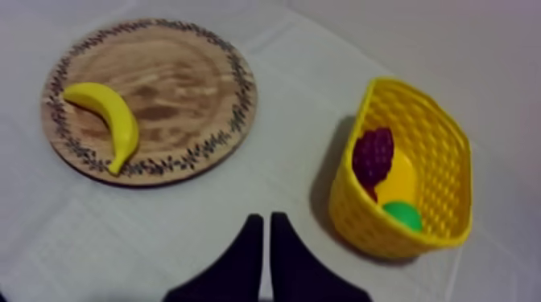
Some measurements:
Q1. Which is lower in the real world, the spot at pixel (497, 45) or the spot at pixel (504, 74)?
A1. the spot at pixel (504, 74)

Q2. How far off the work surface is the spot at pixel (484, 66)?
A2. ~13.2cm

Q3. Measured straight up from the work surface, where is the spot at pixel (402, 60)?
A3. ~3.4cm

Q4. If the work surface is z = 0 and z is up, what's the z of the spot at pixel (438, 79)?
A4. ~4.9cm

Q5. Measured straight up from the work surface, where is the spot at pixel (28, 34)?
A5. ~0.0cm

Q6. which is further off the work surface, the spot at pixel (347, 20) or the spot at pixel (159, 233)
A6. the spot at pixel (347, 20)

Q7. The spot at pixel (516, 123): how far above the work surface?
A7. ~9.2cm

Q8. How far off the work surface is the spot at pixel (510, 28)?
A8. ~22.4cm

